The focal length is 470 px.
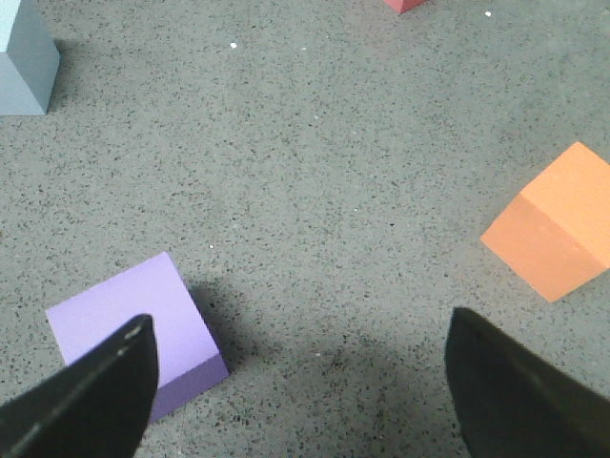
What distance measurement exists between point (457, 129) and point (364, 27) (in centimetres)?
12.7

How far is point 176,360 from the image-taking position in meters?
0.216

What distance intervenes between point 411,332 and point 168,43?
29.5cm

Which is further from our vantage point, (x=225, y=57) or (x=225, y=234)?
(x=225, y=57)

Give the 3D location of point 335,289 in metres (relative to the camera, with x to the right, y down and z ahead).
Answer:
(0.021, 0.046, 0.298)

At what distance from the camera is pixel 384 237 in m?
0.318

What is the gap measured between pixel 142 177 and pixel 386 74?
0.211m

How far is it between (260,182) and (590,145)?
0.842 ft

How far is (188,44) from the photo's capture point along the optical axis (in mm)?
391

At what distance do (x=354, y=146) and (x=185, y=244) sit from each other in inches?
5.62

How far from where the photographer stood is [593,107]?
386 mm

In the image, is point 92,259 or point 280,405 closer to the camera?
point 280,405

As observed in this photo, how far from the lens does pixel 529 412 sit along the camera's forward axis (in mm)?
77

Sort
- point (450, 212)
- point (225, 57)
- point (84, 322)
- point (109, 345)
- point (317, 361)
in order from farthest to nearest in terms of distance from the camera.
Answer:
point (225, 57), point (450, 212), point (317, 361), point (84, 322), point (109, 345)

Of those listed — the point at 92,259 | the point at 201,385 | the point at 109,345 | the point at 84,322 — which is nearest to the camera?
the point at 109,345

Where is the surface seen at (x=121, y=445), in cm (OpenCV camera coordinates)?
(-3.3, 4.2, 8.8)

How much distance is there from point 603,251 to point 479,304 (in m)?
0.077

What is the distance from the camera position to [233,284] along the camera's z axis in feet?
0.969

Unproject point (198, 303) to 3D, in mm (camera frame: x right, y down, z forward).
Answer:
(-63, 53, 289)

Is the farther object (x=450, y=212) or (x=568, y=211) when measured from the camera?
(x=450, y=212)

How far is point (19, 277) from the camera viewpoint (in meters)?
0.290

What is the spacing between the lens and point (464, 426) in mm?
98

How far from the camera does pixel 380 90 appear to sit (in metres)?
0.380
